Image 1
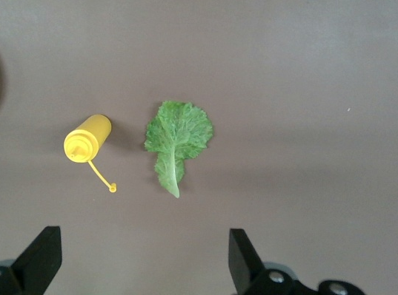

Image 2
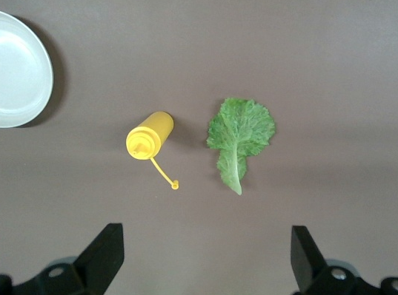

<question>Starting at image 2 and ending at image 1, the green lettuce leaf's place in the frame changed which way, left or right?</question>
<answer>left</answer>
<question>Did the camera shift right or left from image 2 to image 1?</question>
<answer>right</answer>
